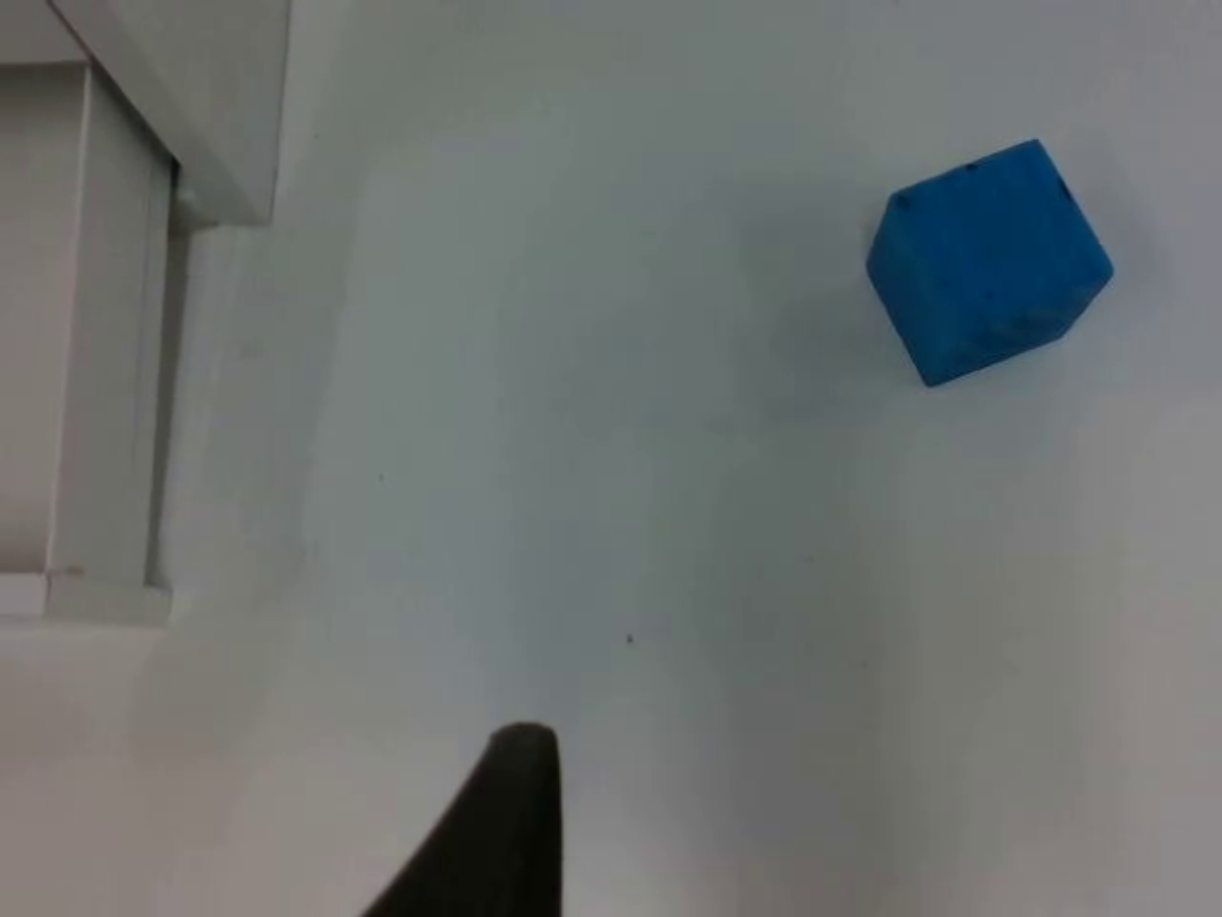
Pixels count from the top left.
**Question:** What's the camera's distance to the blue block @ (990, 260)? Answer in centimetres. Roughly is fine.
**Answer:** approx. 35 cm

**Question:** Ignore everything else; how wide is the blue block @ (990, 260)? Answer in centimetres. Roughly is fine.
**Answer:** approx. 7 cm

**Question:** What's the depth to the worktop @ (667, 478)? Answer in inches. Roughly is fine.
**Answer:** approx. 15 in

